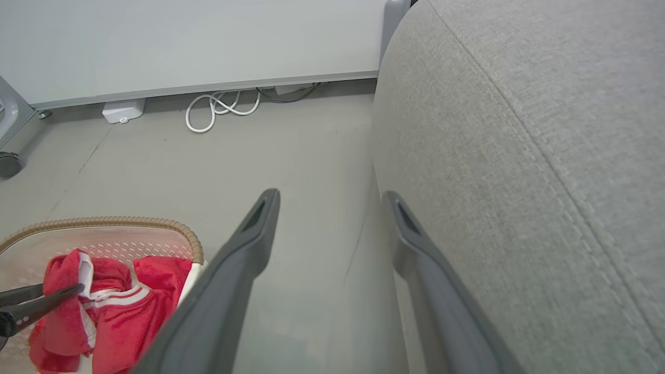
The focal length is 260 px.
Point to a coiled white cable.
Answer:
(218, 108)

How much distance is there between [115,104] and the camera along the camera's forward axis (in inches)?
26.31

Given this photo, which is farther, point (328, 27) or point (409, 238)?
point (328, 27)

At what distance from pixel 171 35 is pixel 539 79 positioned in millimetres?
662

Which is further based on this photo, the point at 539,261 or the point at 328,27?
the point at 328,27

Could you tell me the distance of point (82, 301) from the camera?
0.29m

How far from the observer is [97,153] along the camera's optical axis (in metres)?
0.62

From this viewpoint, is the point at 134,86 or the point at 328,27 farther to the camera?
the point at 134,86

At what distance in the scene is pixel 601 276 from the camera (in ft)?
0.30

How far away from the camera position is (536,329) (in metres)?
0.10

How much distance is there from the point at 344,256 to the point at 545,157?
358 millimetres

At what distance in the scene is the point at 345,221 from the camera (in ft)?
1.59

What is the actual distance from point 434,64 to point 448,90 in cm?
3.9

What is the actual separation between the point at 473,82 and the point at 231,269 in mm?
184

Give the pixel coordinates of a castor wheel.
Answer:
(6, 165)

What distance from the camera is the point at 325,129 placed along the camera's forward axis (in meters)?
0.64

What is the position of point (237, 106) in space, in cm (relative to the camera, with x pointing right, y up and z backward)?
(-26.0, 21.9, -70.0)

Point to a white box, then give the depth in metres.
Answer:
(122, 111), 0.672 metres

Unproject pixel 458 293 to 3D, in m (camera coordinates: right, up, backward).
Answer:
(0.030, -0.026, -0.062)

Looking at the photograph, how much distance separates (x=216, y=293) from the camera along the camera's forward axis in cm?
6.4
